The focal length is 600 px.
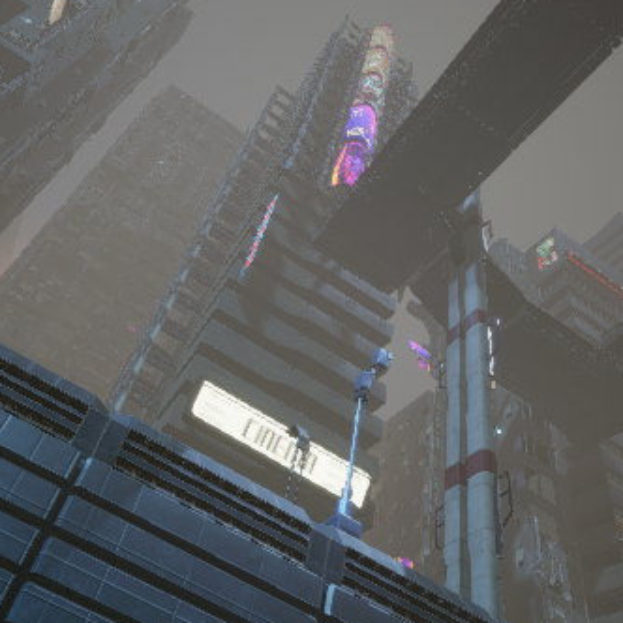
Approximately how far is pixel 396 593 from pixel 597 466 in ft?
113

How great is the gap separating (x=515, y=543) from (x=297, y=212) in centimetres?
2635

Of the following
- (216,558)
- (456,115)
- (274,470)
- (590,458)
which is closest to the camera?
(216,558)

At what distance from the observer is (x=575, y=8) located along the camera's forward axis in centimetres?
3307

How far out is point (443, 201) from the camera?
1548 inches

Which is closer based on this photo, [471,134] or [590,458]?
[471,134]

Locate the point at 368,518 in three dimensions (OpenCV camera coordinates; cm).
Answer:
(290, 1082, 3072)

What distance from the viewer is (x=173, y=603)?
1038cm

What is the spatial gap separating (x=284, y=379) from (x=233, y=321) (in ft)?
14.8

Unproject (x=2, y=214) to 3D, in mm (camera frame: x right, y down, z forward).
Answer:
(-21778, -6792, 40862)

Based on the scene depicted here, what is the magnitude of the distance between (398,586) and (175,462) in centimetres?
637

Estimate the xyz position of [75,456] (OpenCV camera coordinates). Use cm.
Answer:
(-469, 289, 1111)

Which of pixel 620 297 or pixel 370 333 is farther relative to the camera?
pixel 620 297

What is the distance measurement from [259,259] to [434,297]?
12.1 m

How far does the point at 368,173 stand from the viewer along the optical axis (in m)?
39.8

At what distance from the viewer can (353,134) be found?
59.9 meters

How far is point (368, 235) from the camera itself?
41357mm

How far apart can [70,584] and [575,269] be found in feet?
203

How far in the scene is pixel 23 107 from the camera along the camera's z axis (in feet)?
130

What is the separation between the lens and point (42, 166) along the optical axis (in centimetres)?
4622

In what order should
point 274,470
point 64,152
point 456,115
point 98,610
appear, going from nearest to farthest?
point 98,610 < point 274,470 < point 456,115 < point 64,152

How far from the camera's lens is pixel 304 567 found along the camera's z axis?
43.2 ft

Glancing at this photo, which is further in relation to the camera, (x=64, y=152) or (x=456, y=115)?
(x=64, y=152)
